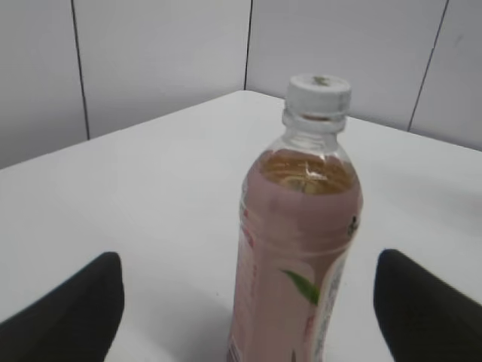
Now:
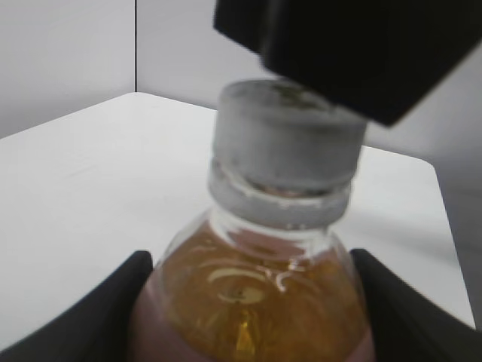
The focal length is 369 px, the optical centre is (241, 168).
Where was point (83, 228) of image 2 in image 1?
[202, 185]
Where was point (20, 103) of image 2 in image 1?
[159, 95]
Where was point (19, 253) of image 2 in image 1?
[161, 196]
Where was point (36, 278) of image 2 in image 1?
[173, 212]
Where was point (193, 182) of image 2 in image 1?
hidden
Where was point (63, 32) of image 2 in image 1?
[194, 39]
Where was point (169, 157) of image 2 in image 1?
[268, 141]
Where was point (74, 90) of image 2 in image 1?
[198, 85]
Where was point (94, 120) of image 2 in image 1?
[211, 110]
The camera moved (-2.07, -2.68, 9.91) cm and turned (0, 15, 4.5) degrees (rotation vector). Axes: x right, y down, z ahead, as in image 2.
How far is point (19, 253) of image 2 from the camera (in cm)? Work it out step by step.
Match in image 1: (161, 196)
Lens distortion: small
With the camera's turn undone = (161, 196) rotated by (0, -15, -4.5) degrees = (54, 210)
Shift in y = 210 − 253 = -43 px
Pixels from centre = 210 − 168 = 42 px
Depth = (focal length × move down − pixels from centre × move ahead) ÷ shift = (369 × (-2.68) − 42 × 9.91) ÷ (-43) = (-988.92 − 416.22) ÷ (-43) = -1405.14 ÷ (-43) = 32.7 cm
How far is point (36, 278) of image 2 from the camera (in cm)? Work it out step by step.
Match in image 1: (173, 212)
Lens distortion: small
With the camera's turn undone = (173, 212) rotated by (0, -15, -4.5) degrees = (70, 226)
Shift in y = 226 − 278 = -52 px
Pixels from centre = 226 − 168 = 58 px
Depth = (focal length × move down − pixels from centre × move ahead) ÷ shift = (369 × (-2.68) − 58 × 9.91) ÷ (-52) = (-988.92 − 574.78) ÷ (-52) = -1563.7 ÷ (-52) = 30.1 cm
